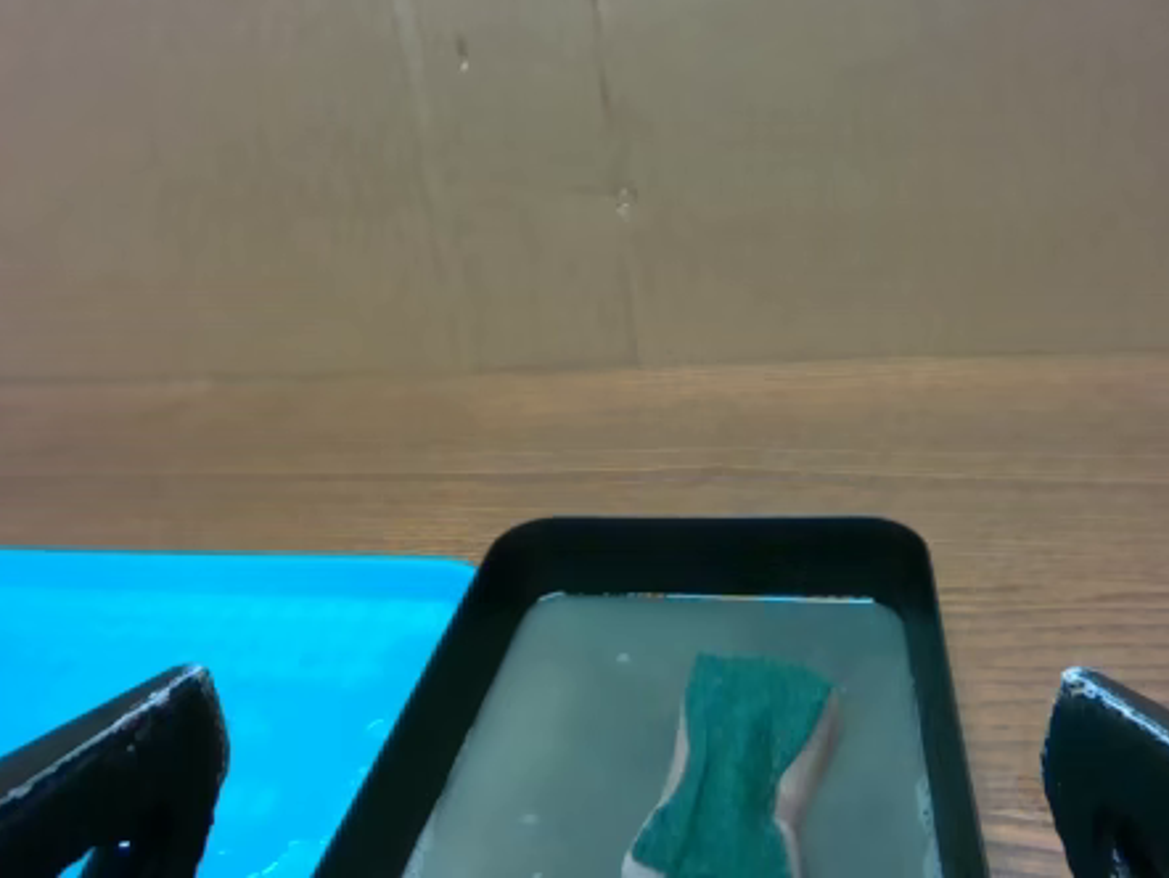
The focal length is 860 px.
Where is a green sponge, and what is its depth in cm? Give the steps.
Location: (752, 747)
Opposite edges: (674, 763), (810, 794)
Apparent size = √((810 - 674)² + (794 - 763)²) = 139 px
True size ≈ 4.5 cm
Depth = focal length · true size / apparent size = 860 · 4.5 / 139 = 27.8 cm
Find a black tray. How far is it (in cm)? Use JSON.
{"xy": [564, 556], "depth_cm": 40.1}
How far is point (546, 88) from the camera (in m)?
0.585
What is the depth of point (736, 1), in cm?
53.7
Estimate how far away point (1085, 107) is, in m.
0.520
